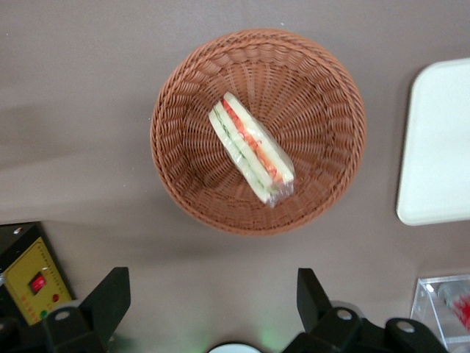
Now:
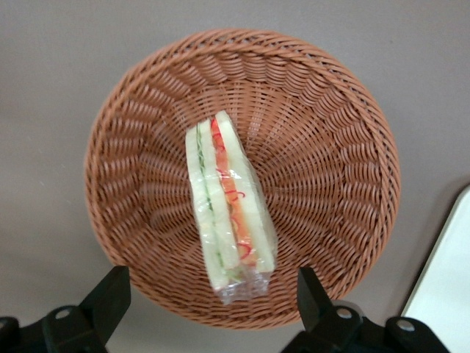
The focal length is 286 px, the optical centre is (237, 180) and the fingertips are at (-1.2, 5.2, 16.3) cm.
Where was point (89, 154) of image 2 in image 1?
[154, 153]
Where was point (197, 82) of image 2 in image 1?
[203, 79]
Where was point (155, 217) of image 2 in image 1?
[207, 179]
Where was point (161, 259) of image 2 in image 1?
[221, 205]
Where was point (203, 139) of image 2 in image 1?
[221, 115]
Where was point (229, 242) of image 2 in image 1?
[262, 172]
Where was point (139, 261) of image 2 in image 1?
[208, 210]
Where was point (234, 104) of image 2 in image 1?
[232, 84]
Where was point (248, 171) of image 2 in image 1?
[258, 126]
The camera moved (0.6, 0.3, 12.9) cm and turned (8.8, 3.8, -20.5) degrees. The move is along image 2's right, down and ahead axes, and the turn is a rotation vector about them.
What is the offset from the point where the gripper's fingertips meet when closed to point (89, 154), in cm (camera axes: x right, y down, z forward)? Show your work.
Same point in image 1: (154, 153)
Lens distortion: small
Without the rotation = (154, 153) rotated by (-8.8, -3.8, 20.5) degrees = (142, 165)
Parallax in x = 142 − 89 = 53 px
Pixels from centre = 142 − 237 = -95 px
Depth = (focal length × move right − pixels from centre × move ahead) / parallax = (286 × 0.6 − (-95) × 12.9) / 53 = (171.6 − (-1225.5)) / 53 = 1397.1 / 53 = 26.4 cm
Right of the camera = (x − centre x) × depth / focal length = (89 − 237) × 26.4 / 286 = -13.7 cm
Down from the camera = (y − centre y) × depth / focal length = (154 − 180) × 26.4 / 286 = -2.4 cm
Offset = (right, down, depth) − fingertips = (-13.7, -2.4, 26.4) − (-1.2, 5.2, 16.3) = (-12.5, -7.6, 10.1) cm
Between the fingers? no
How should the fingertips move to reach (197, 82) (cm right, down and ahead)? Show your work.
Same point in image 1: (203, 79)
Lens distortion: small
Without the rotation = (203, 79) rotated by (-8.8, -3.8, 20.5) degrees = (215, 116)
Parallax in y = 116 − 82 = 34 px
Pixels from centre = 116 − 180 = -64 px
Depth = (focal length × move down − pixels from centre × move ahead) / parallax = (286 × 0.3 − (-64) × 12.9) / 34 = (85.8 − (-825.6)) / 34 = 911.4 / 34 = 26.8 cm
Right of the camera = (x − centre x) × depth / focal length = (197 − 237) × 26.8 / 286 = -3.7 cm
Down from the camera = (y − centre y) × depth / focal length = (82 − 180) × 26.8 / 286 = -9.2 cm
Offset = (right, down, depth) − fingertips = (-3.7, -9.2, 26.8) − (-1.2, 5.2, 16.3) = (-2.5, -14.4, 10.5) cm
Between the fingers? no
